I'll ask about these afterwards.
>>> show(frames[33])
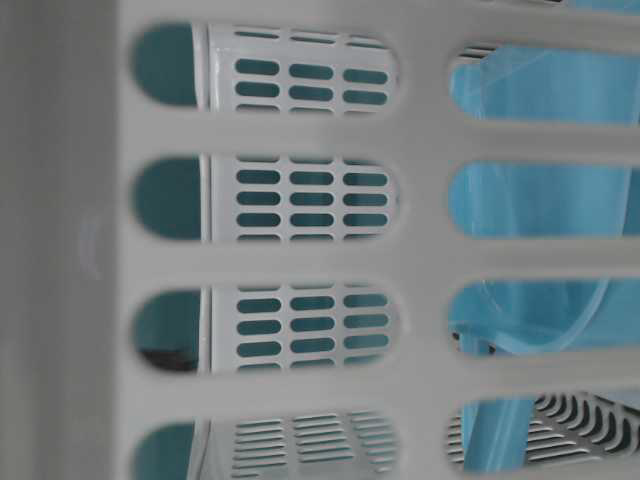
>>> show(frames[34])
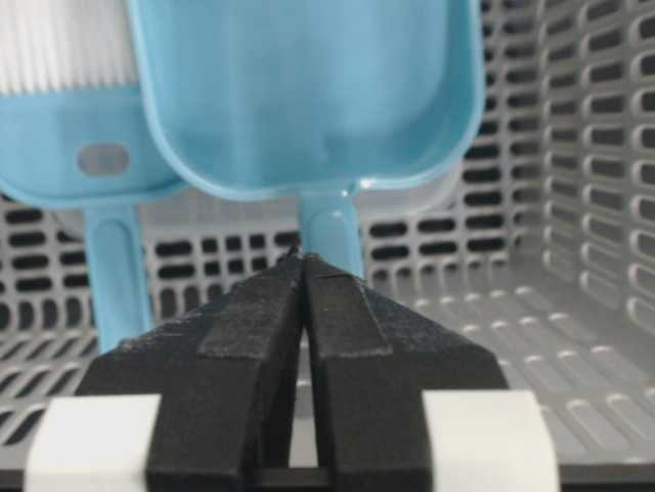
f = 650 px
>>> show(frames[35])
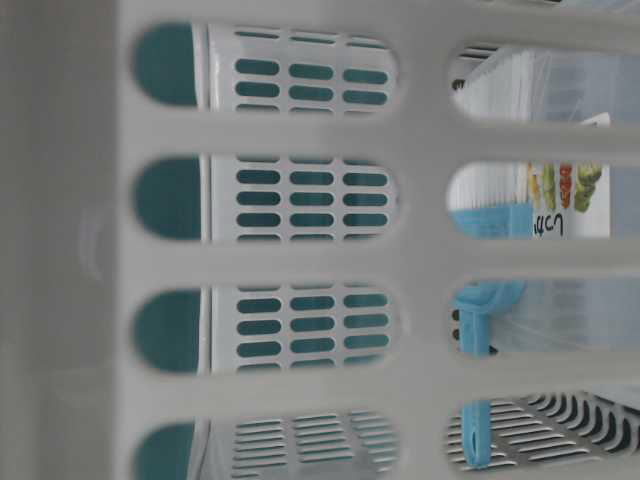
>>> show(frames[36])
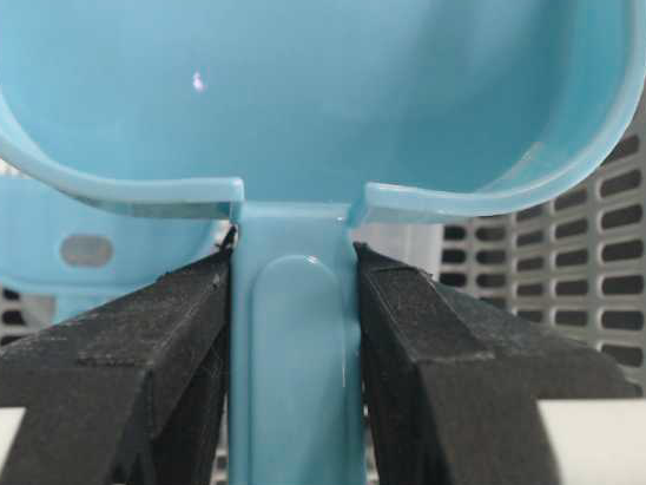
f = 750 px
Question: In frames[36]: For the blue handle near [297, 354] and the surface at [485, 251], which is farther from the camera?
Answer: The surface at [485, 251]

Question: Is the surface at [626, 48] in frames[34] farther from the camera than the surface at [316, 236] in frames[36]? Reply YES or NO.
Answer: YES

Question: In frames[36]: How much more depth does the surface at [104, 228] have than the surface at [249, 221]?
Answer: 19.8 centimetres

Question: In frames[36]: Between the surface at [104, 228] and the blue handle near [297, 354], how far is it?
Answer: 22.7 centimetres

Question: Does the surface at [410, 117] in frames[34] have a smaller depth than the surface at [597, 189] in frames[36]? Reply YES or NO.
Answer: YES

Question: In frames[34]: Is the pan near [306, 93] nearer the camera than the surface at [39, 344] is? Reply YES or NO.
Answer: YES

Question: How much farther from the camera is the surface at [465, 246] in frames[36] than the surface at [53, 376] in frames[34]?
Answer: 11.2 centimetres

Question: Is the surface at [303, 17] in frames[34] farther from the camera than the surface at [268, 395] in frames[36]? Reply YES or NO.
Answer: YES

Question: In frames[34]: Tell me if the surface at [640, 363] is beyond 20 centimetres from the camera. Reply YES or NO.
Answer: YES

